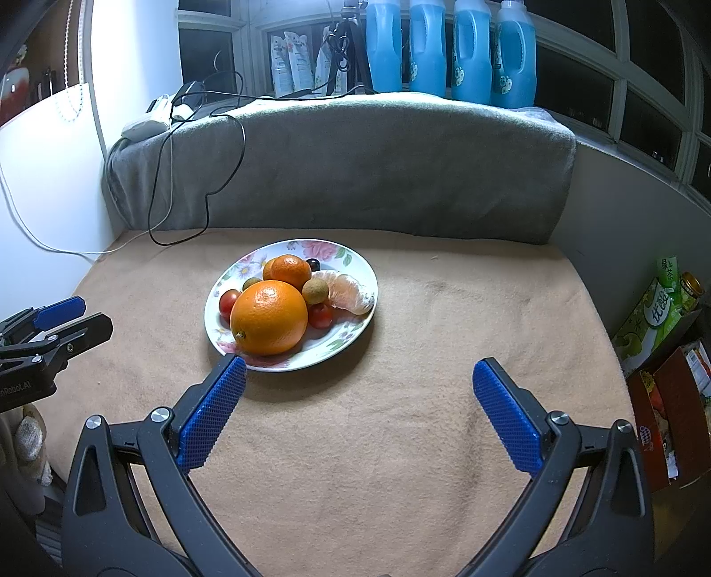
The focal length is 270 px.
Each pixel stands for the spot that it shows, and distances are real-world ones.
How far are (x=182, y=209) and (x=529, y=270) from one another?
566 mm

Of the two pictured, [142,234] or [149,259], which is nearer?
[149,259]

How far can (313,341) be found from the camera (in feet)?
0.796

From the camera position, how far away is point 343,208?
14.81 inches

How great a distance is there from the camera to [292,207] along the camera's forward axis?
1.267ft

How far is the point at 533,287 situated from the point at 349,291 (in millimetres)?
225

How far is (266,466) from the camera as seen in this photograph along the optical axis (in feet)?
0.526

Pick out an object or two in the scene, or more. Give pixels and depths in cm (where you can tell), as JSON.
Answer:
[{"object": "dark grape", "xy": [314, 264]}, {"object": "flowered plate", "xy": [356, 262], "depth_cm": 29.8}, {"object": "peeled mandarin", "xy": [347, 291], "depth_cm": 25.0}]

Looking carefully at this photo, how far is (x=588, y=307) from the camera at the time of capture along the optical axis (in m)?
0.242

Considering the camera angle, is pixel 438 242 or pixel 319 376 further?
pixel 438 242

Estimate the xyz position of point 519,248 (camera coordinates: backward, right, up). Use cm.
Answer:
(-34.1, 23.1, 4.5)

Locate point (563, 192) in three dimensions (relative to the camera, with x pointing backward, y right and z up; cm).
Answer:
(-27.6, 27.4, 11.7)

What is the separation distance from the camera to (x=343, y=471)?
0.158 meters

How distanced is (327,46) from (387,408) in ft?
2.834

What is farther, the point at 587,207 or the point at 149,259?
the point at 149,259

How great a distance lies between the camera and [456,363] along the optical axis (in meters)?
0.223

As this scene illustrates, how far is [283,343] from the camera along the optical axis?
212 mm

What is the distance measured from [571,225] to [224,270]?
20.03 inches
